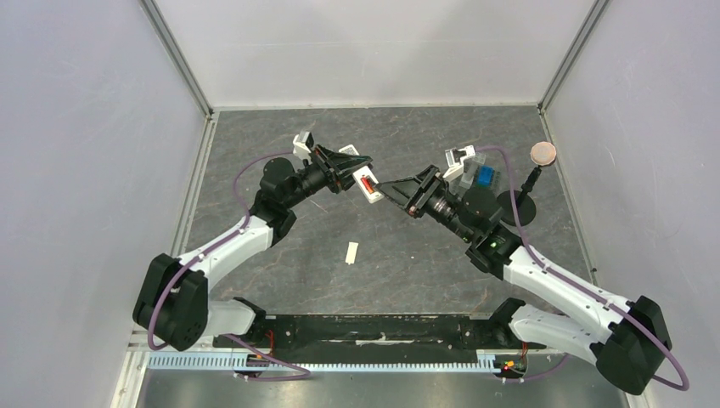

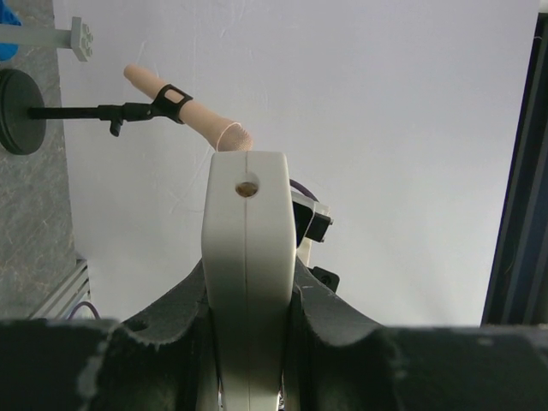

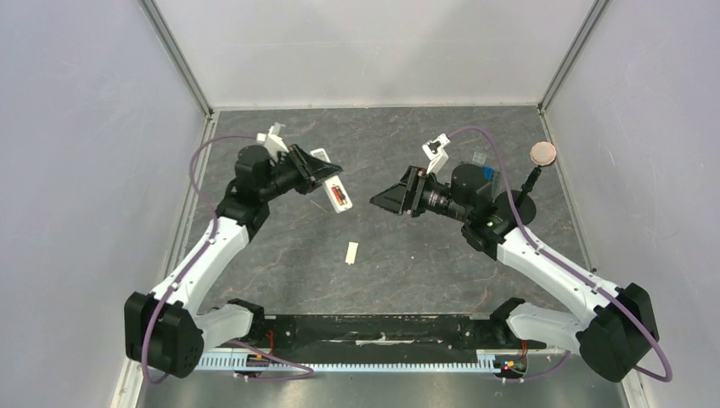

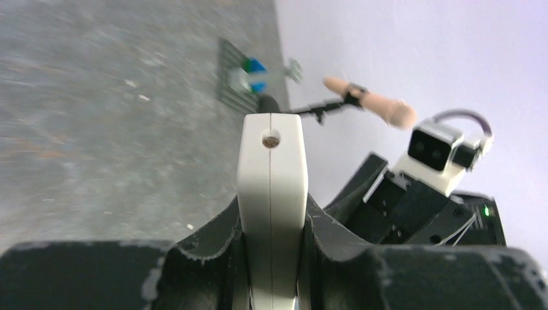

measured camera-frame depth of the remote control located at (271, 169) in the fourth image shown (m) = 0.080
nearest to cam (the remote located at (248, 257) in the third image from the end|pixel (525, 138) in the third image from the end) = remote located at (248, 257) in the third image from the end
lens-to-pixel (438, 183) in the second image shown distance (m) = 0.826
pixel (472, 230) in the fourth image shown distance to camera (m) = 0.297
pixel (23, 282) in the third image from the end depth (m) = 0.519
